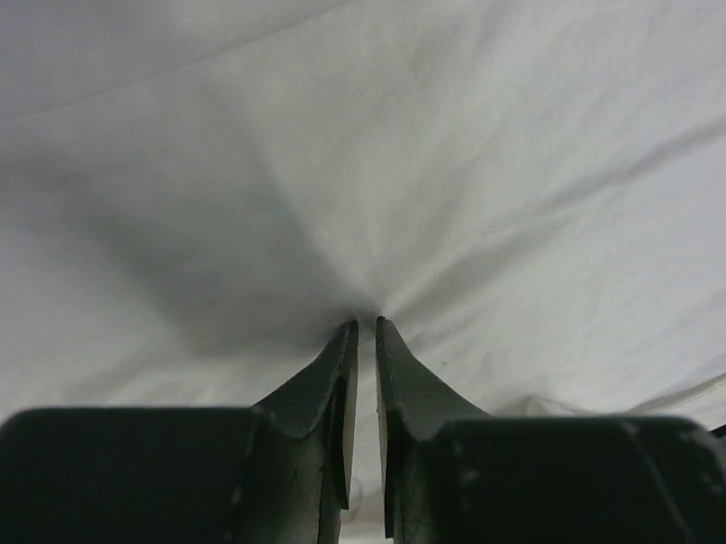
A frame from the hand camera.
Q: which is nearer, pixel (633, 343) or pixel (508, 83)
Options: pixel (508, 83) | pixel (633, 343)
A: pixel (508, 83)
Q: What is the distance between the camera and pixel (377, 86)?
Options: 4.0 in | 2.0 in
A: 4.0 in
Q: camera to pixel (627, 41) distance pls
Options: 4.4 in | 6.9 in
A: 4.4 in
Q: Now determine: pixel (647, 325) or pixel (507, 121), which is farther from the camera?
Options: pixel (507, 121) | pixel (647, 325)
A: pixel (647, 325)
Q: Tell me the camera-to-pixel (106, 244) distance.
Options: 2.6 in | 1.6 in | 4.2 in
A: 4.2 in
